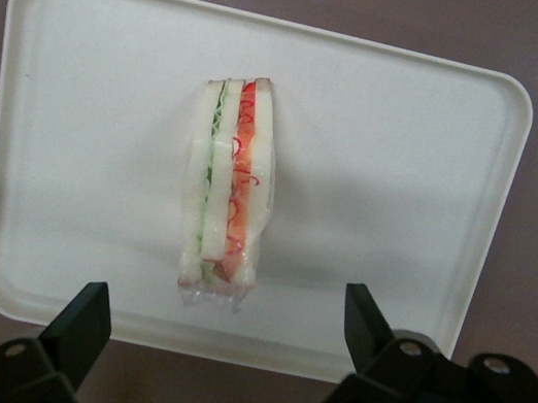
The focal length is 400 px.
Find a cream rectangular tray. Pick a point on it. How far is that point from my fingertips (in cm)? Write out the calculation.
Where the fingertips would meet: pixel (230, 289), depth ~ 16.3 cm
Cream rectangular tray: pixel (400, 142), depth ~ 30.2 cm
Forward = object depth - fingertip depth = 30.2 - 16.3 = 13.9 cm
Right of the fingertips ~ 11.8 cm
Down from the fingertips ~ -6.6 cm
Distance = sqrt(forward**2 + right**2 + down**2) = sqrt(13.9**2 + 11.8**2 + (-6.6)**2) = 19.4 cm
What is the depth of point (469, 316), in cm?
32.8
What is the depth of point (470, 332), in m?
0.331
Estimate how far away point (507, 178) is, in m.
0.305
